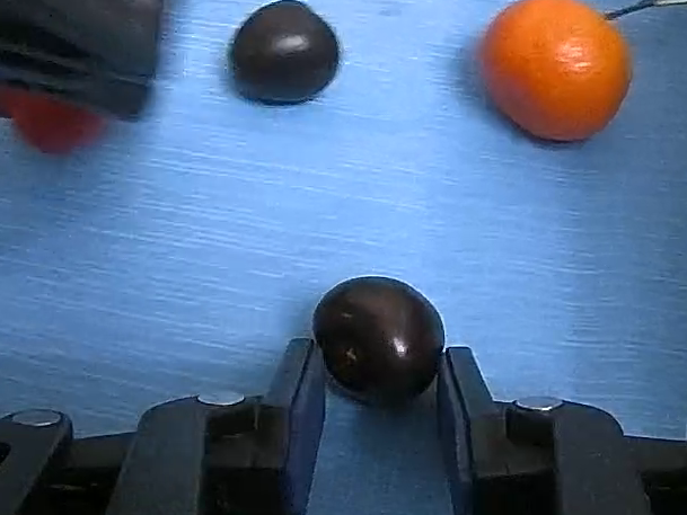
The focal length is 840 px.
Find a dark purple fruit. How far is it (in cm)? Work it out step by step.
Position in the image: (379, 337)
Endpoints: (351, 280), (412, 401)
Size in pixels = √((412 - 351)² + (401 - 280)²) = 136 px
Actual size ≈ 2.3 cm
Depth = focal length × actual size / size in pixels = 840 × 2.3 / 136 = 14.2 cm
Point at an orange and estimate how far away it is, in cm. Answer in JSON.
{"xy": [556, 64], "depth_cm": 20.3}
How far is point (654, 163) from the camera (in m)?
0.217
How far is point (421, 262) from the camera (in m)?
0.199
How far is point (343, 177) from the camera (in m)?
0.213
